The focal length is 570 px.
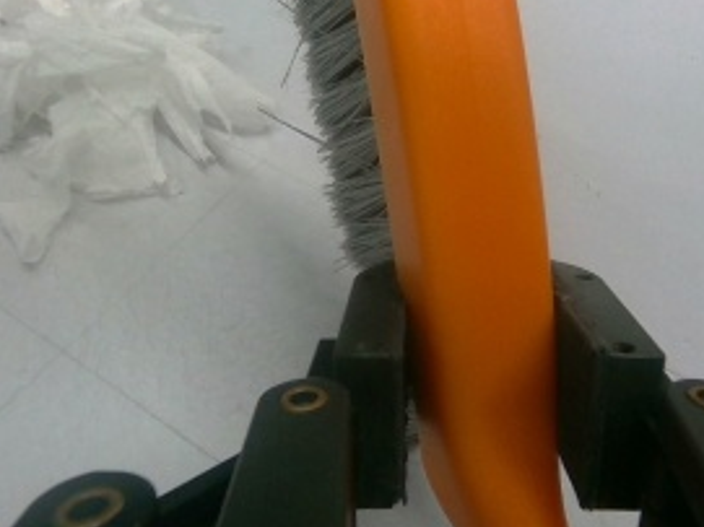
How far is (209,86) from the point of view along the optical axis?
0.24m

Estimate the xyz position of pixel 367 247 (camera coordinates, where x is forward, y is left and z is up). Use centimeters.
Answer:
(13.5, -0.4, 0.4)

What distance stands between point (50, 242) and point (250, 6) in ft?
0.47

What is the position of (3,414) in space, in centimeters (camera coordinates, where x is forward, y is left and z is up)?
(16.5, 9.4, -4.1)

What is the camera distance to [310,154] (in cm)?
21.6

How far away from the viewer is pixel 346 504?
0.05 m

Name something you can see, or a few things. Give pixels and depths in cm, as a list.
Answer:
- brush (458, 162): 8.0 cm

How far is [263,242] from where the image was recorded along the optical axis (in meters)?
0.20

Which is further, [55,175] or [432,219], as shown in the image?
[55,175]

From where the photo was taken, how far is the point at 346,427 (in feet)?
0.22

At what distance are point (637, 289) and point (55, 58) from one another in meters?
0.25

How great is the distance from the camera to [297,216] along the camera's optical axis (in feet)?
0.66

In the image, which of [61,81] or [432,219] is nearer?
[432,219]

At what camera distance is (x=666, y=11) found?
0.27m

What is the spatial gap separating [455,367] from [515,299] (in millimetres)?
13

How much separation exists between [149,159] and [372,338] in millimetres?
166

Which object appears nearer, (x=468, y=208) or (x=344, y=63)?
(x=468, y=208)

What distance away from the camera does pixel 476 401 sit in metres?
0.08
